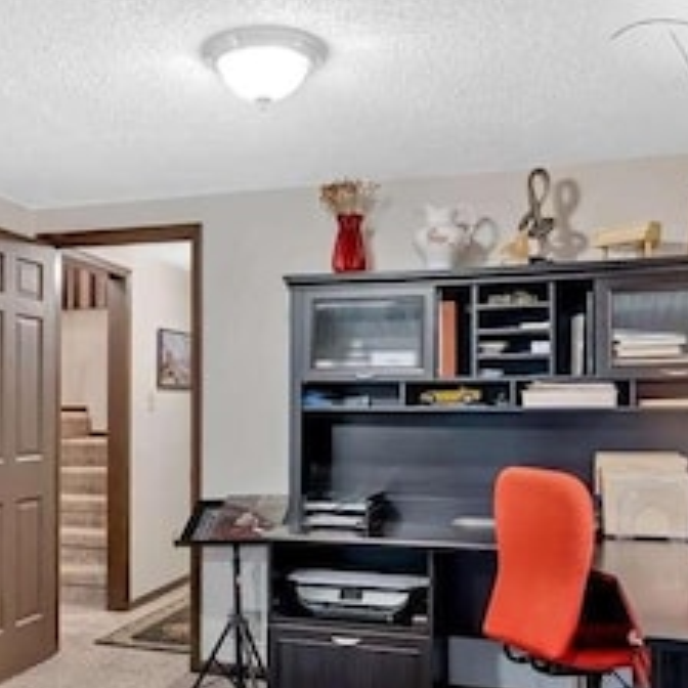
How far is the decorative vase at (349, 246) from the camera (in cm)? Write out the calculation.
Endpoints: (349, 212), (349, 273)
Actual size: about 26.8 cm
Apparent size = 273 - 212 = 61 px
Focal length: about 920 px
Depth = focal length * actual size / apparent size = 920 * 26.8 / 61 = 404.2 cm
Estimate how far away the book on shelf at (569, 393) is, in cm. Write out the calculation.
Endpoints: (520, 393), (618, 393)
Actual size: about 38.1 cm
Apparent size = 618 - 520 = 98 px
Depth = focal length * actual size / apparent size = 920 * 38.1 / 98 = 357.7 cm
